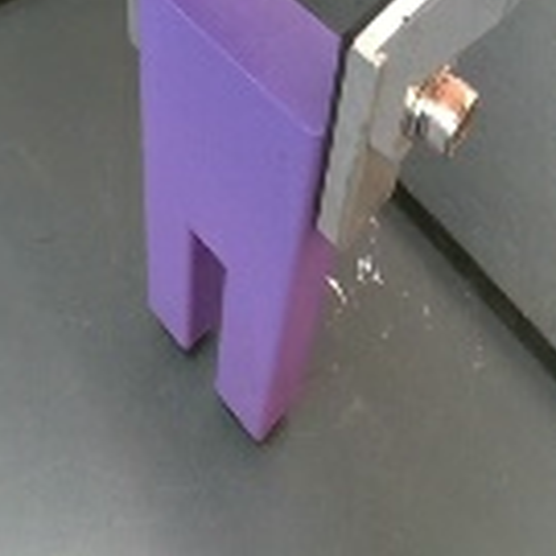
the depth at the spot at pixel [549, 191] in millimeters?
228 millimetres
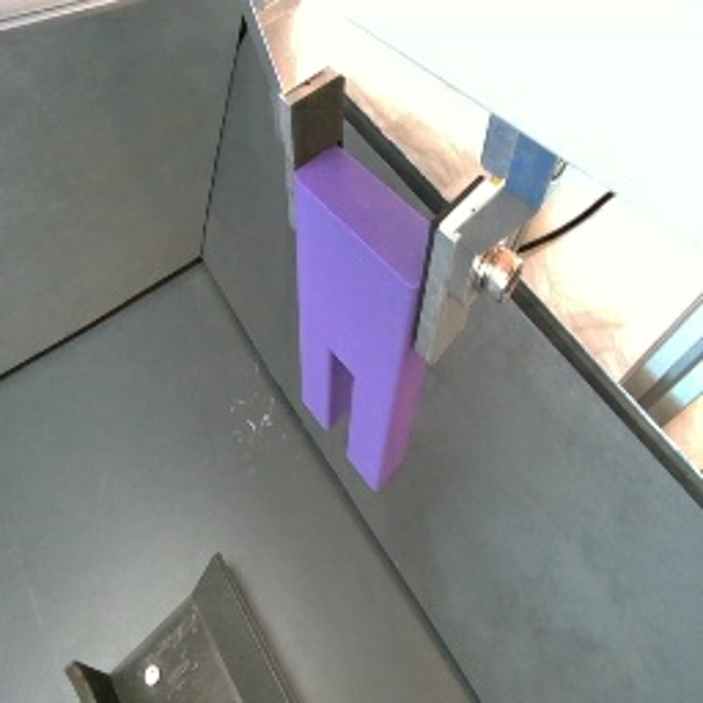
the depth at the spot at pixel [23, 273] in millimeters?
418 millimetres
